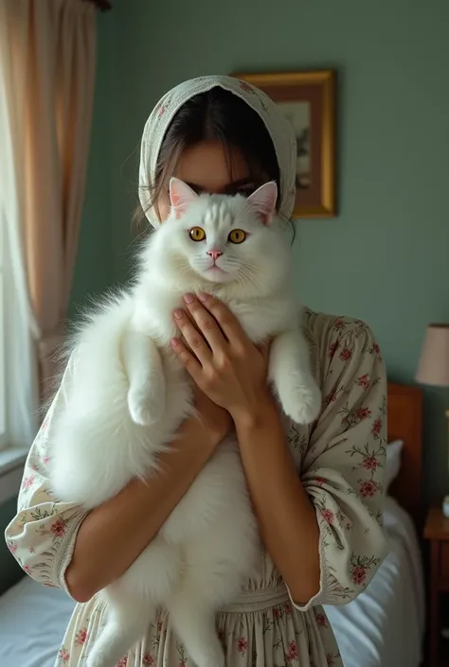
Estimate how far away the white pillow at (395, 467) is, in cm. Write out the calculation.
Edge pixels: (389, 442), (388, 488)
True size ≈ 18.7 cm
Size in the image = sqrt((389 - 388)^2 + (488 - 442)^2) = 46 px
Focal length ≈ 650 px
Distance = focal length * true size / size in the image = 650 * 18.7 / 46 = 264.2 cm
